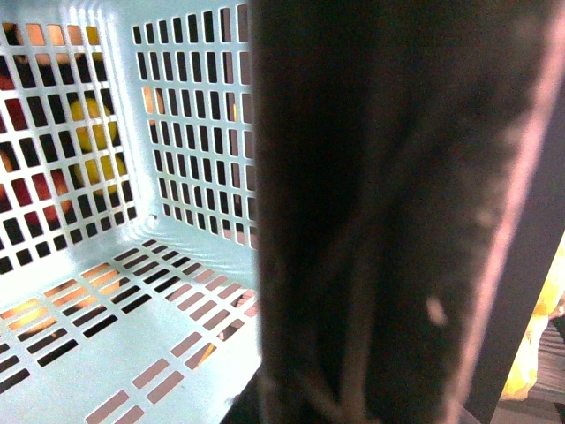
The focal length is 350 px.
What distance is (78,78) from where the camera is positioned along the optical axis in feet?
0.869

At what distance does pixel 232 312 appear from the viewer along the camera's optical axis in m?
0.267

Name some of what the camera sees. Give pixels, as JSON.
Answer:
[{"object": "blurred dark bar", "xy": [380, 213]}]

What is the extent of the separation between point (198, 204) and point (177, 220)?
3.4 centimetres

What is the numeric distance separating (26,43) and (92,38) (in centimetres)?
4.6

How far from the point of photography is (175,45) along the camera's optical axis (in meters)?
0.261

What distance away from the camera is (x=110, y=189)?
315mm

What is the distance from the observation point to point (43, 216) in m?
0.274

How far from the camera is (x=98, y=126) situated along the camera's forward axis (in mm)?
291

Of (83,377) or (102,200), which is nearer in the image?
(83,377)

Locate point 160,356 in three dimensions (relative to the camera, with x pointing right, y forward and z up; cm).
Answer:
(-8.1, 23.4, -9.3)

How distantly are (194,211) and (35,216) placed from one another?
0.407 feet

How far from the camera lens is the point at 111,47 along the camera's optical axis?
0.921 feet

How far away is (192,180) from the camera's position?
0.310 m

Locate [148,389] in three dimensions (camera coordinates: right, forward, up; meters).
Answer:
(-0.081, 0.213, -0.105)

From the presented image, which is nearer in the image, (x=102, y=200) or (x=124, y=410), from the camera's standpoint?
(x=124, y=410)

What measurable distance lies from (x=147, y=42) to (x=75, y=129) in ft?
0.290

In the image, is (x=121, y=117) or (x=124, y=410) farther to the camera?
(x=121, y=117)
